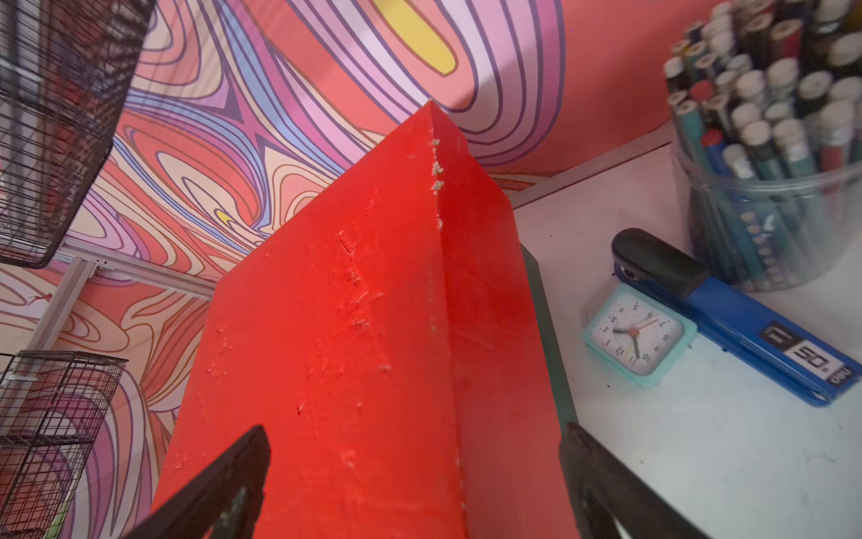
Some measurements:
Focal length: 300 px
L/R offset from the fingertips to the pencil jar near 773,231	right 20 cm
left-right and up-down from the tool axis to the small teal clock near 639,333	right 18 cm, then down 7 cm
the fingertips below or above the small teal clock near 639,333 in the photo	below
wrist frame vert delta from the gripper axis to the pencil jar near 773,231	up 3 cm
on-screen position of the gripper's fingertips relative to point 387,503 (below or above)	above
